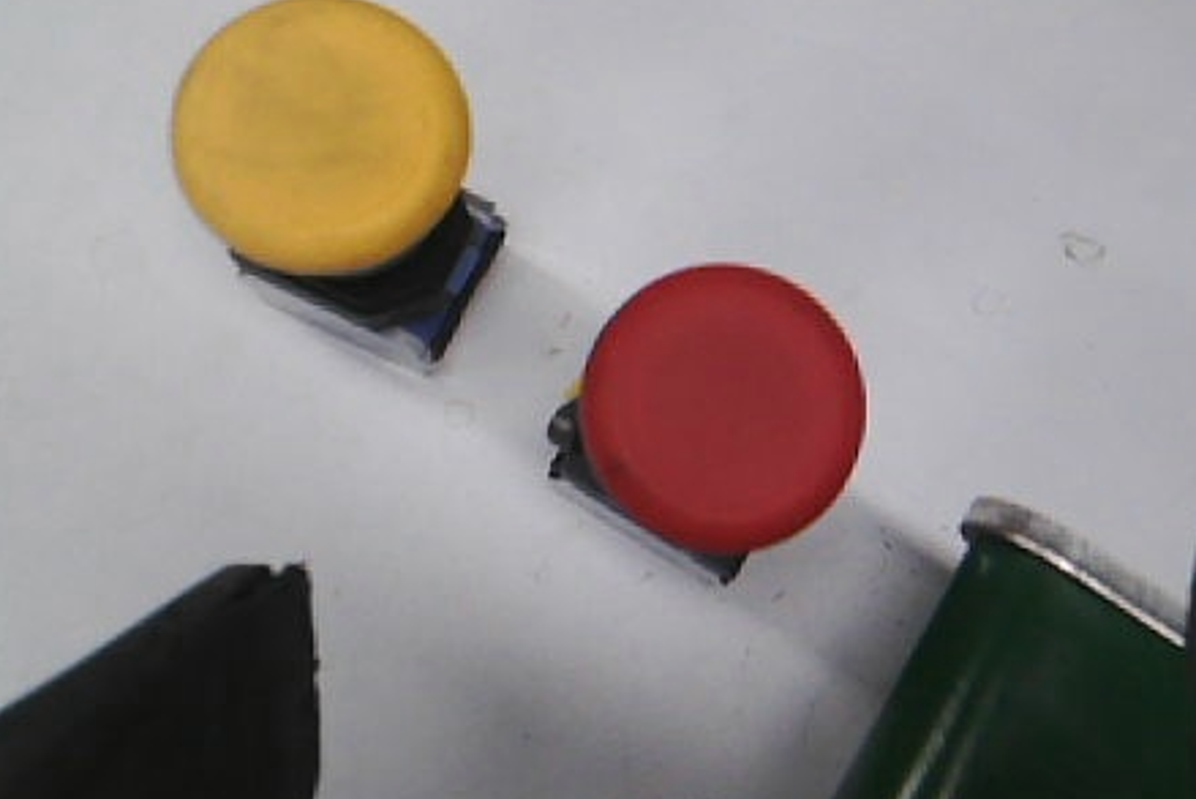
<question>To keep the yellow button at [322, 113] in the shot while discarding one half, right or left, which half goes?</question>
<answer>Right.</answer>
<question>Could the gripper sweep through the whole right half of the photo and hit the yellow button at [322, 113]?</question>
<answer>No.</answer>
<question>Does a band rising from the image's bottom edge touch the yellow button at [322, 113] before it touches the red button at [723, 396]?</question>
<answer>No.</answer>
